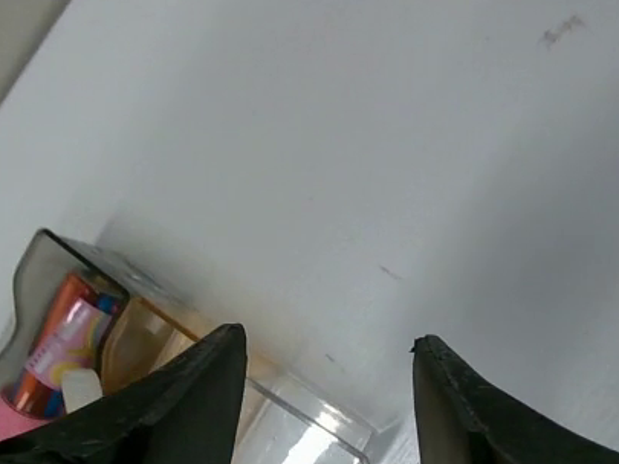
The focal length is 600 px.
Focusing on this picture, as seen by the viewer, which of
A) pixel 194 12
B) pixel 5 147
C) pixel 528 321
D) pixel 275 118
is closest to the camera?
pixel 528 321

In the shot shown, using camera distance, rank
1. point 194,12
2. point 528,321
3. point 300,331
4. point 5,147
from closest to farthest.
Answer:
point 528,321
point 300,331
point 194,12
point 5,147

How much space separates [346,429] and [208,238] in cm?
15.2

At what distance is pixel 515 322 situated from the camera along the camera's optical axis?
33.4 cm

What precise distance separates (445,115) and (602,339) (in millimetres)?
160

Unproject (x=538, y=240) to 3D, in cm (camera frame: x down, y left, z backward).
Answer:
(0.5, -13.1, -33.7)

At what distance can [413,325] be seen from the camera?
1.153 ft

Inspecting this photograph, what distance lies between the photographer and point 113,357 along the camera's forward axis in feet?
1.146

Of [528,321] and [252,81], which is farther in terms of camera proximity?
[252,81]

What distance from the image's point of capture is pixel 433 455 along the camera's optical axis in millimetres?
107

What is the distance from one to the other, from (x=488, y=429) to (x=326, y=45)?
1.146 ft

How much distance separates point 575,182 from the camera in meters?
0.336

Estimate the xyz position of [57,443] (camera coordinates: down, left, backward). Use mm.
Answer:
(27, 33, -78)

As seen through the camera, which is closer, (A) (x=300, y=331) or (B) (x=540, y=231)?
(B) (x=540, y=231)

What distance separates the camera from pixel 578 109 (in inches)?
13.46

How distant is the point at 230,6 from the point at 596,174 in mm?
264

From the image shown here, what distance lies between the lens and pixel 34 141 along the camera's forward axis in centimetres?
45.8

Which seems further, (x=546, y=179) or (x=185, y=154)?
(x=185, y=154)

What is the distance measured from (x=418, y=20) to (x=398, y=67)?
3.2 centimetres

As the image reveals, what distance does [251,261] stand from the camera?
0.390m

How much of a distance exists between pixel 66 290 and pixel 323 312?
15.7 cm

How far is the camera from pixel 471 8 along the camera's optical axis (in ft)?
1.219

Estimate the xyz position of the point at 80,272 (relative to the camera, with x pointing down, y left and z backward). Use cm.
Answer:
(2.5, 14.0, -37.6)
